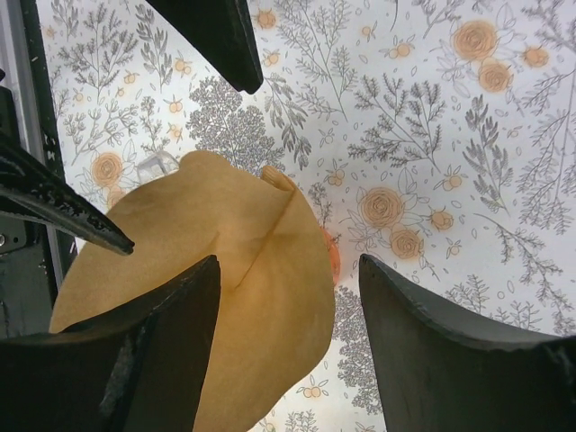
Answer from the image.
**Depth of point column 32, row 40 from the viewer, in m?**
About 0.438 m.

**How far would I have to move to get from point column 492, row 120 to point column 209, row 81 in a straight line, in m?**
approx 0.288 m

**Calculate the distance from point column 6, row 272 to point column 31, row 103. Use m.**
About 0.207 m.

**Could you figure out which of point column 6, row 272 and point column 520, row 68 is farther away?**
That would be point column 6, row 272.

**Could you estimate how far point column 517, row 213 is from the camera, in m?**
The depth is 0.315 m.

